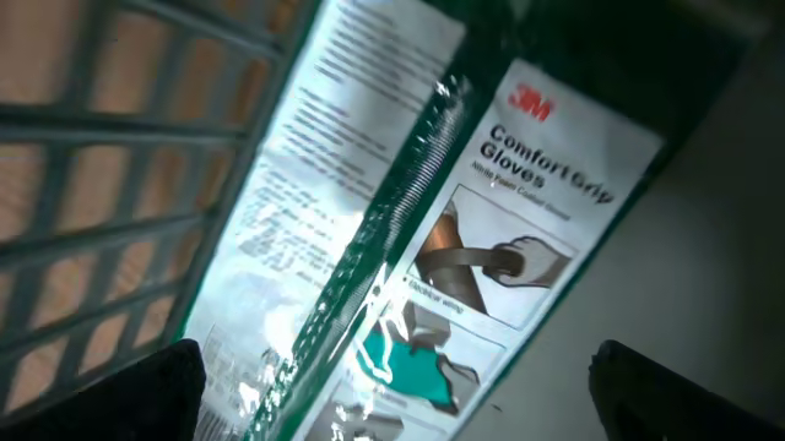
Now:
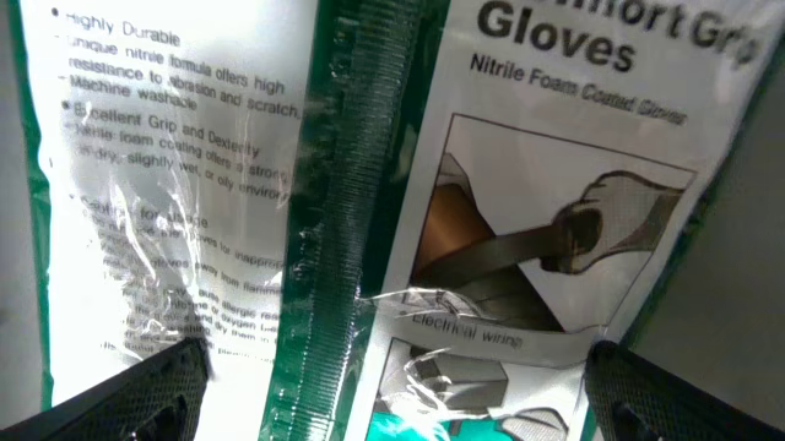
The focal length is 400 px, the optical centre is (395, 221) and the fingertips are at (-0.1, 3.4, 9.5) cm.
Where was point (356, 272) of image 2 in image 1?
[389, 246]
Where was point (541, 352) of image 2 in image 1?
[472, 322]
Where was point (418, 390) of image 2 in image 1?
[400, 324]
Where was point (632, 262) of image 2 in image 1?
[539, 293]
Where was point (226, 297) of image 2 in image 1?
[314, 241]
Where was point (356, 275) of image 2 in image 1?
[389, 247]
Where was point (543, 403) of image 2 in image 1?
[468, 361]
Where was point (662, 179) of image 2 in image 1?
[559, 248]
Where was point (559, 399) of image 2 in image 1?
[478, 360]
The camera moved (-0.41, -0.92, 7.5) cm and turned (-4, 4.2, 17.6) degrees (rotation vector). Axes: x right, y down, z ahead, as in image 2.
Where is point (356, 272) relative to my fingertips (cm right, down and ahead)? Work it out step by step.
Match in image 1: (389, 246)
Lens distortion: small
With the camera's turn undone = (389, 246) rotated by (4, -4.2, -17.6) degrees = (364, 224)
Parallax in y = 224 - 272 = -48 px
Pixels from centre = 224 - 221 = 3 px
Depth = (focal length * move down - pixels from centre * move ahead) / parallax = (400 * (-0.92) - 3 * 7.5) / (-48) = (-368 - 22.5) / (-48) = -390.5 / (-48) = 8.1 cm
Right of the camera = (x - centre x) * depth / focal length = (356 - 395) * 8.1 / 400 = -0.8 cm
Down from the camera = (y - centre y) * depth / focal length = (272 - 221) * 8.1 / 400 = 1.0 cm
From the fingertips = (right, down, depth) - fingertips = (-0.8, 1.0, 8.1) - (-0.1, 3.4, 9.5) = (-0.7, -2.4, -1.4) cm
Is that point where the fingertips would close? no
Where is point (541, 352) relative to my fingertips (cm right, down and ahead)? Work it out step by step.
Match in image 1: (472, 322)
Lens distortion: small
With the camera's turn undone = (472, 322) rotated by (4, -4.2, -17.6) degrees = (464, 269)
Parallax in y = 269 - 352 = -83 px
Pixels from centre = 269 - 221 = 48 px
Depth = (focal length * move down - pixels from centre * move ahead) / parallax = (400 * (-0.92) - 48 * 7.5) / (-83) = (-368 - 360) / (-83) = -728 / (-83) = 8.8 cm
Right of the camera = (x - centre x) * depth / focal length = (541 - 395) * 8.8 / 400 = 3.2 cm
Down from the camera = (y - centre y) * depth / focal length = (352 - 221) * 8.8 / 400 = 2.9 cm
From the fingertips = (right, down, depth) - fingertips = (3.2, 2.9, 8.8) - (-0.1, 3.4, 9.5) = (3.3, -0.5, -0.7) cm
Is that point where the fingertips would close? maybe
